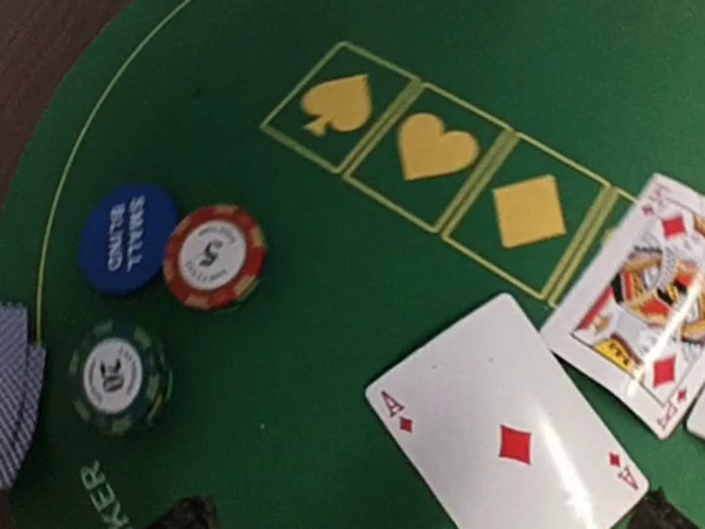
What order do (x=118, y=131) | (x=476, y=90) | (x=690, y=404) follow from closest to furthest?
(x=690, y=404), (x=476, y=90), (x=118, y=131)

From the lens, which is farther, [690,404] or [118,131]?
[118,131]

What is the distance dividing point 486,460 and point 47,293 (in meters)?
0.19

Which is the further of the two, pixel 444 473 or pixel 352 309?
pixel 352 309

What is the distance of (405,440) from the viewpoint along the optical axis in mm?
174

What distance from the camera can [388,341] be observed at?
189mm

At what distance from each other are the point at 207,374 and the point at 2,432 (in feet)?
0.32

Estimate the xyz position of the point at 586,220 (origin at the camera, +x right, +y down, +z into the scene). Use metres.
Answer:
(0.086, -0.016, 0.192)

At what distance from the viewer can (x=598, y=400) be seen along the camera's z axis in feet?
0.56

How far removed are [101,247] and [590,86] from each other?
0.706ft

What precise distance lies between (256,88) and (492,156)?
10.7 centimetres

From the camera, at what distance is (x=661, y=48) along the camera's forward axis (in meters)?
0.21

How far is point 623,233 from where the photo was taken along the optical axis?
187 mm

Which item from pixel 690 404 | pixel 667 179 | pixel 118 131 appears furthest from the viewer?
pixel 118 131

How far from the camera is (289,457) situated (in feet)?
0.59

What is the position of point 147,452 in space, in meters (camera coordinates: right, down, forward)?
(-0.076, 0.068, 0.188)

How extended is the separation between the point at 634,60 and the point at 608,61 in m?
0.01

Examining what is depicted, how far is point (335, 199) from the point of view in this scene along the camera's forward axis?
21.0 cm

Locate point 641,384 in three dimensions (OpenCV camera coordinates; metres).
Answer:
(0.094, 0.040, 0.162)

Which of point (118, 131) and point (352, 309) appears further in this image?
point (118, 131)

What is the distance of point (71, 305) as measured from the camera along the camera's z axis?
0.21 metres

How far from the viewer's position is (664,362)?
0.536 feet

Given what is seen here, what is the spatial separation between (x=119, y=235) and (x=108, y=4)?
0.527ft
